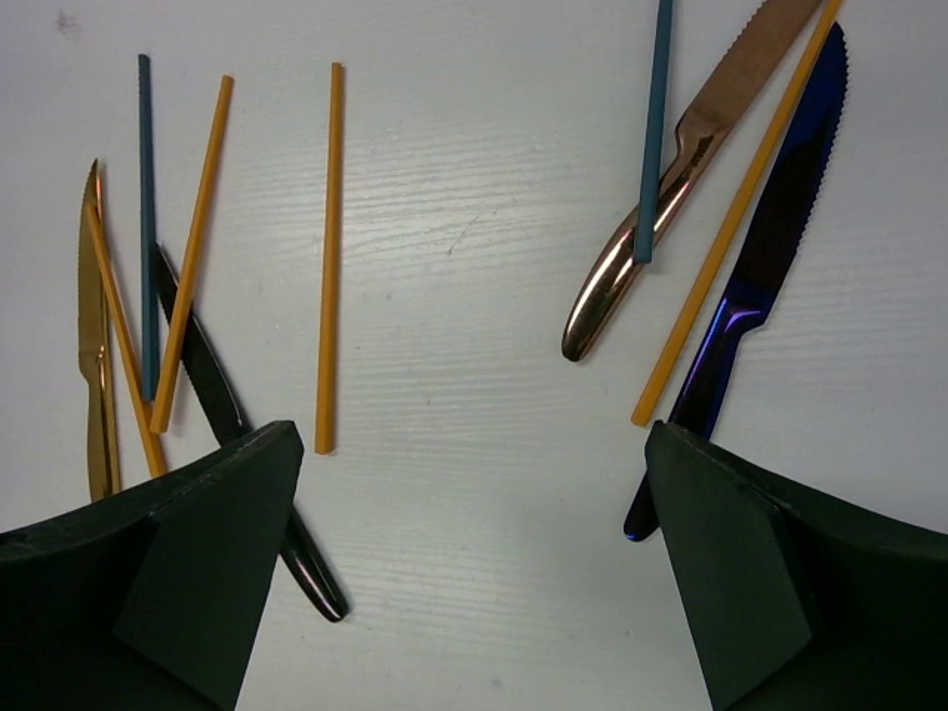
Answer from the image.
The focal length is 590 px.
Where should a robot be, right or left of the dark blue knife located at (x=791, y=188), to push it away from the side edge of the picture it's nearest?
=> right
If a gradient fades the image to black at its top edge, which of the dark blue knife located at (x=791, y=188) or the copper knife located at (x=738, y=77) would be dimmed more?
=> the copper knife
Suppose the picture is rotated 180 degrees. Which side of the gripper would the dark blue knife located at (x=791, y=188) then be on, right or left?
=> left
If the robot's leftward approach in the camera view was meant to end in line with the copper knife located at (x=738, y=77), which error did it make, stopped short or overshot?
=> overshot
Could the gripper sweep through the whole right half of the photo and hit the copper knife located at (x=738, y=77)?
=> yes
